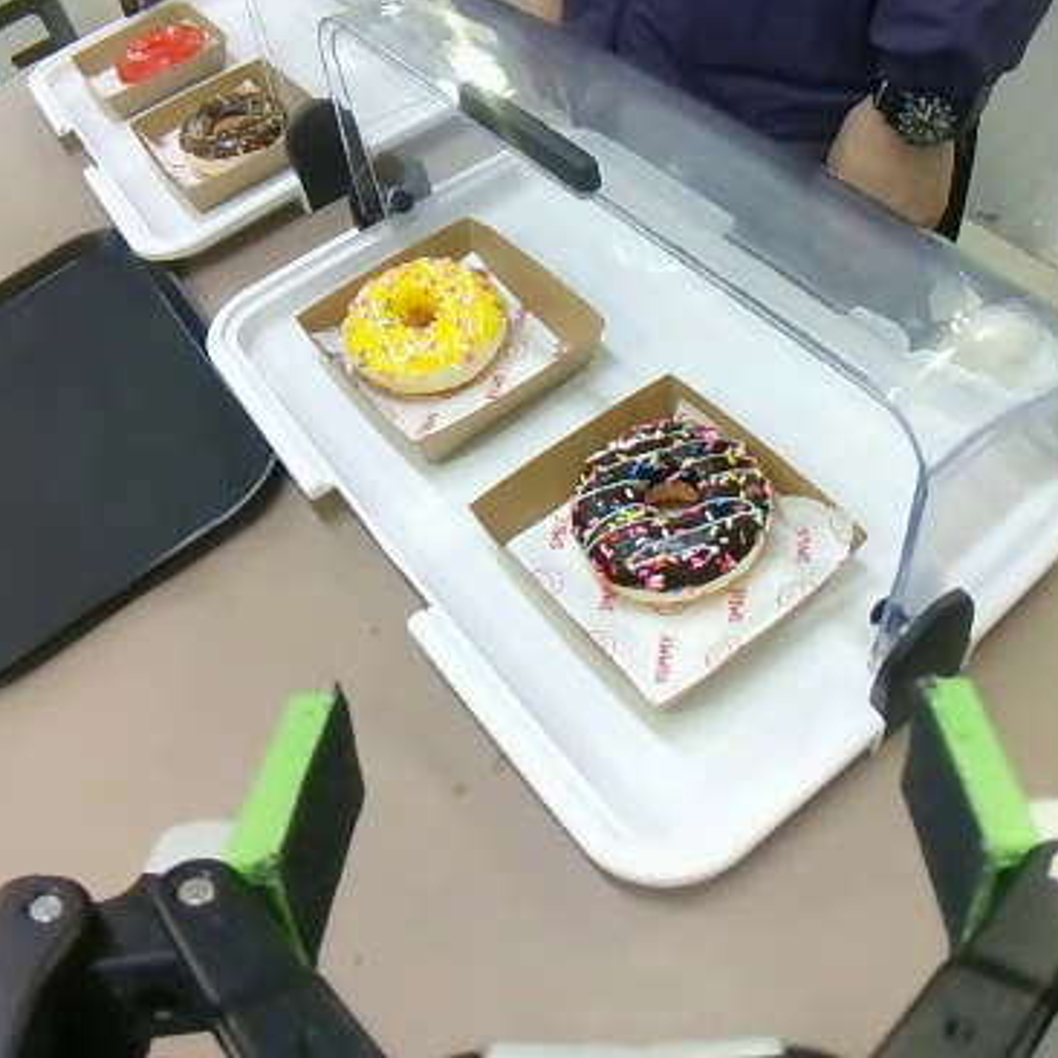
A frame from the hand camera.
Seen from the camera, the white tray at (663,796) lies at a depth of 39.8 cm.
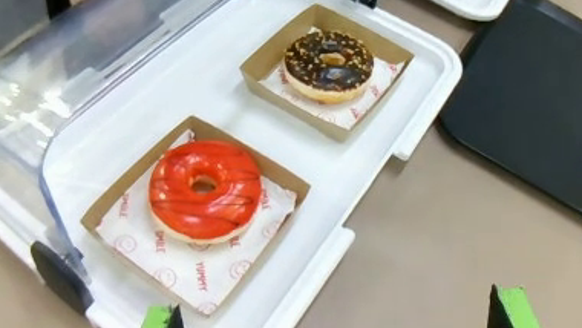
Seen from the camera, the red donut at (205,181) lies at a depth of 45.4 cm.
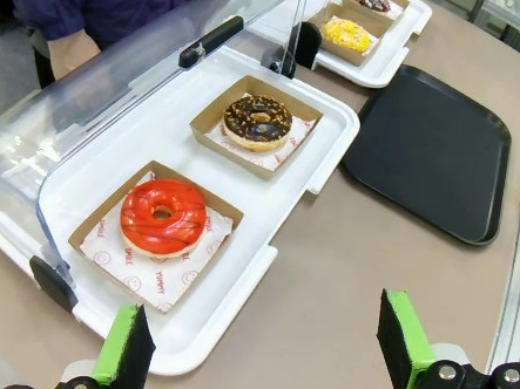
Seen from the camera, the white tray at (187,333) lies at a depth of 40.6 cm.
